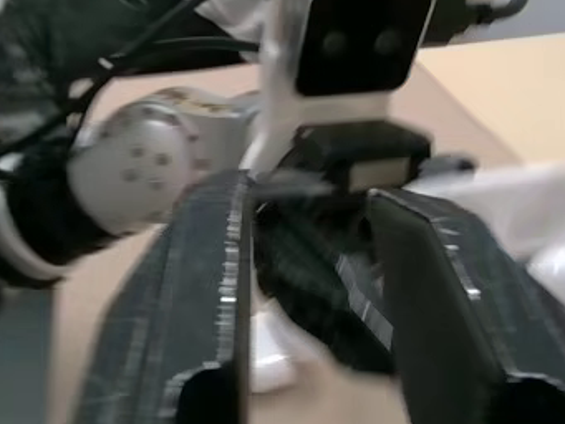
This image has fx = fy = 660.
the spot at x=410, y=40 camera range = 205 mm
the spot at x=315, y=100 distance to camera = 211 mm
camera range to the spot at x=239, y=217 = 78 mm
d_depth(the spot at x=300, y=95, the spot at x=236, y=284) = 141 mm
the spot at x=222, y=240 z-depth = 73 mm
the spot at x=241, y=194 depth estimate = 84 mm
